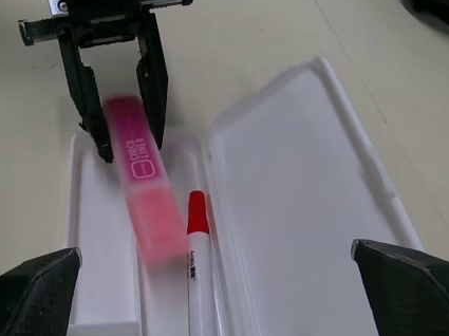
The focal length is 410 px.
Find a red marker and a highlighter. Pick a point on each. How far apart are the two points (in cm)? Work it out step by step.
Red marker: pixel (199, 310), depth ≈ 21.9 cm
Highlighter: pixel (142, 188), depth ≈ 23.0 cm
Gap in the image plane ≈ 7.2 cm
Depth gap = 23.0 - 21.9 = 1.1 cm
Distance = √(gap in the image plane² + depth gap²) = √(7.2² + 1.1²) = 7.3 cm
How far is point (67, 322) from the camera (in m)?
0.09
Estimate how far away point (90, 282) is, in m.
0.22
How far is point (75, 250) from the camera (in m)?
0.10
